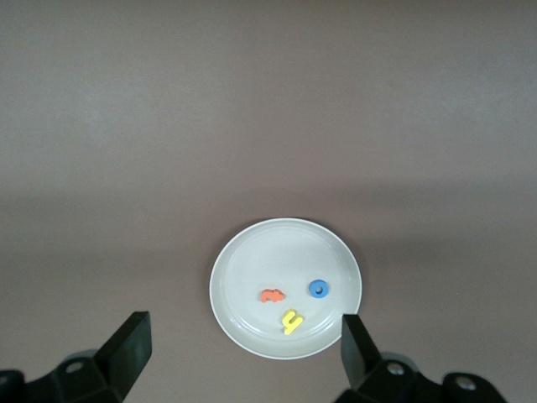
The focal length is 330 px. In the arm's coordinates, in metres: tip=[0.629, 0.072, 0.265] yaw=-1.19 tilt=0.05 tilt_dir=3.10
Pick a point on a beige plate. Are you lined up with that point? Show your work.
Beige plate: at (243, 269)
Where the gripper would land: (263, 219)
Error right in the image ≈ -0.029 m
Error up in the image ≈ -0.071 m
Image right, in the arm's axes = (cos(yaw), sin(yaw)) = (cos(-1.19), sin(-1.19)) = (0.372, -0.928)
Image up, in the arm's axes = (-sin(yaw), cos(yaw)) = (0.928, 0.372)
Move = error right × image right + error up × image up = -0.029 × (0.372, -0.928) + (-0.071) × (0.928, 0.372) = (-0.077, 0.001) m
New position = tip + move = (0.629, 0.072) + (-0.077, 0.001) = (0.552, 0.073) m
Length of the move = √((-0.077)² + 0.001²) = 0.077 m
Lined up (within 0.02 m)? 0.077 ≥ 0.02, so no
